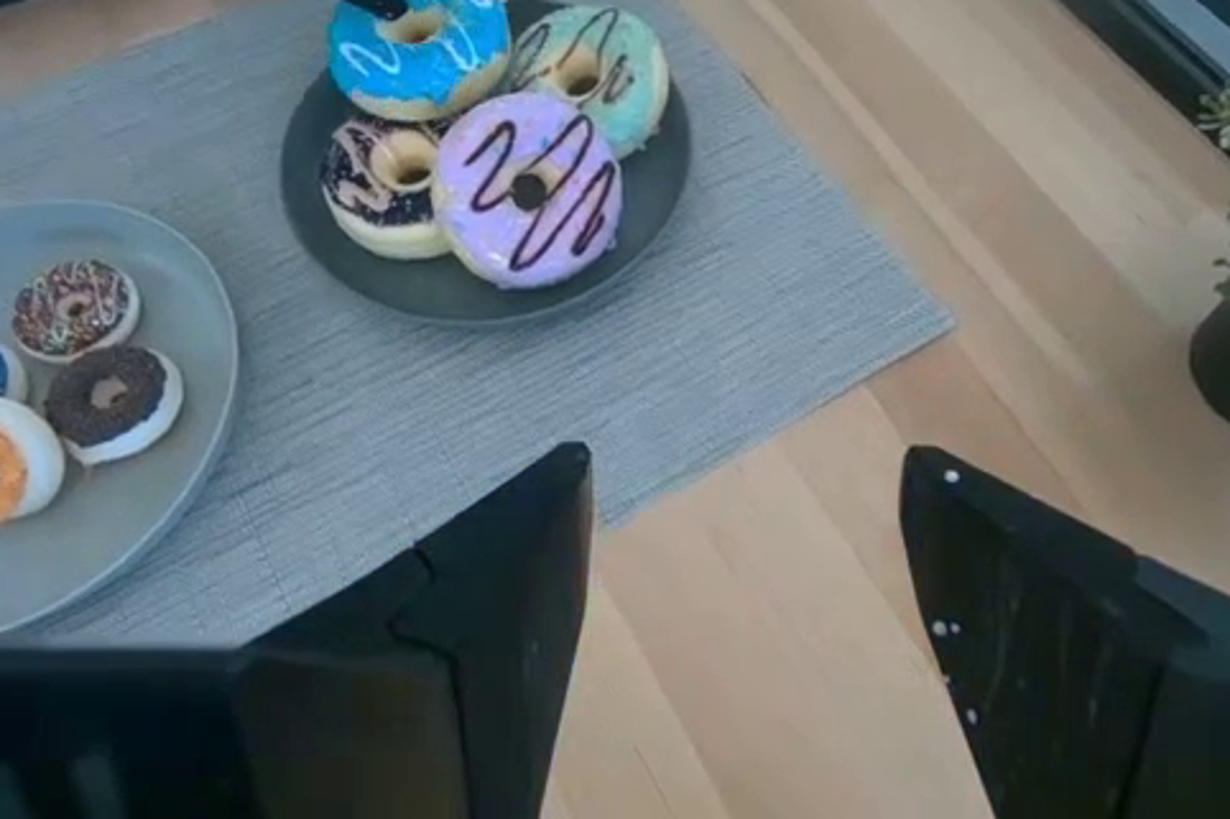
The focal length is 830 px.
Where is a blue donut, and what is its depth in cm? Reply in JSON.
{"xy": [419, 80], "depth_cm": 36.7}
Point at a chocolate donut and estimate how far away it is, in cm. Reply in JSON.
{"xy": [113, 399], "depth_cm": 33.5}
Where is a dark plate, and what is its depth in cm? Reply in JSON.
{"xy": [427, 287], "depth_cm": 37.3}
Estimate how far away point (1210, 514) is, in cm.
34.4
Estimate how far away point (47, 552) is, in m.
0.325
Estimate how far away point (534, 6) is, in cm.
43.1
